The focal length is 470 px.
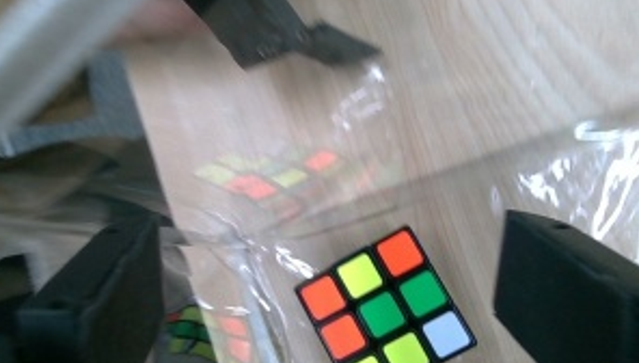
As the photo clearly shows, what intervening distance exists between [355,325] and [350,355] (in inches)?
0.49

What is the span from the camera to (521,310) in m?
0.094

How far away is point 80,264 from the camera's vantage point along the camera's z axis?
0.073 meters

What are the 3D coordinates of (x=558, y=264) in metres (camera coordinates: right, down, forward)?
(0.041, 0.015, 0.083)

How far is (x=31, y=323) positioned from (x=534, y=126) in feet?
0.817

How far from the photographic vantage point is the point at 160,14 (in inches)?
10.18

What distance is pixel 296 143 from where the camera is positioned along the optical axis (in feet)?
0.888

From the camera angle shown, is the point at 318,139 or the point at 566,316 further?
the point at 318,139

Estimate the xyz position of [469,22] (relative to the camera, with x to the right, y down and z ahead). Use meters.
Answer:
(0.081, -0.086, 0.265)

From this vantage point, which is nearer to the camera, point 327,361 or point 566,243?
point 566,243

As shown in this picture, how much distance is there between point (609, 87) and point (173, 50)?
0.242 metres

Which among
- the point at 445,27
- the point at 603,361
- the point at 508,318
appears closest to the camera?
the point at 603,361

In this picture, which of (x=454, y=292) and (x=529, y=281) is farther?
(x=454, y=292)

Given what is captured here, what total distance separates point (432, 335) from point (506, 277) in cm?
9.9

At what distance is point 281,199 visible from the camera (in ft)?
0.878

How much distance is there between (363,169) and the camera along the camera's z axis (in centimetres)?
26.4

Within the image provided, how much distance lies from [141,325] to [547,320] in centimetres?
7.3

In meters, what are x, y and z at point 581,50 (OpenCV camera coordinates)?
(0.134, -0.067, 0.253)

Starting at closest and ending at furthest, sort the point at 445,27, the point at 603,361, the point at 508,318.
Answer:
the point at 603,361 → the point at 508,318 → the point at 445,27

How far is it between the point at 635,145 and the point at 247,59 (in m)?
0.195

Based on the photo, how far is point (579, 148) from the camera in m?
0.245

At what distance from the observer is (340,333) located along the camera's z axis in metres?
0.195

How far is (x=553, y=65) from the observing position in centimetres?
25.5
